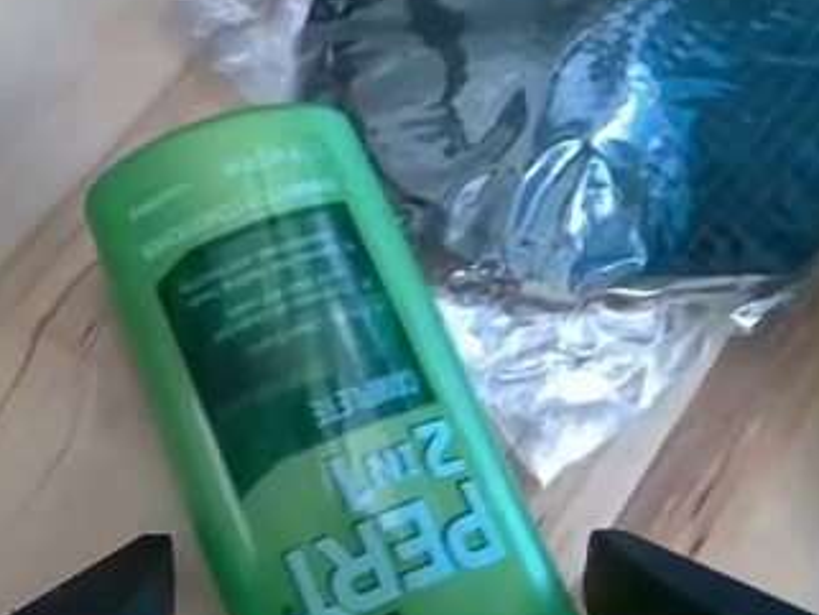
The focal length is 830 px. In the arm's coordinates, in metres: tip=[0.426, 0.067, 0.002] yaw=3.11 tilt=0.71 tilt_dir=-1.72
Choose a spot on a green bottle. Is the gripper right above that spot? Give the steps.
Green bottle: at (327, 560)
Spot straight below the gripper: (397, 559)
Offset right in the picture: about -0.011 m
Offset up in the picture: about -0.003 m
Picture right, in the arm's axes = (cos(yaw), sin(yaw)) = (cos(3.11), sin(3.11)) = (-1.000, 0.032)
Picture up, in the arm's axes = (-sin(yaw), cos(yaw)) = (-0.032, -1.000)
Move = offset right * picture right + offset up * picture up = -0.011 * (-1.000, 0.032) + (-0.003) * (-0.032, -1.000) = (0.011, 0.003) m
Goal = tip + move = (0.426, 0.067) + (0.011, 0.003) = (0.437, 0.070) m
Distance to move = sqrt(0.011^2 + 0.003^2) = 0.011 m
Lined up (within 0.02 m)? 0.011 < 0.02, so yes
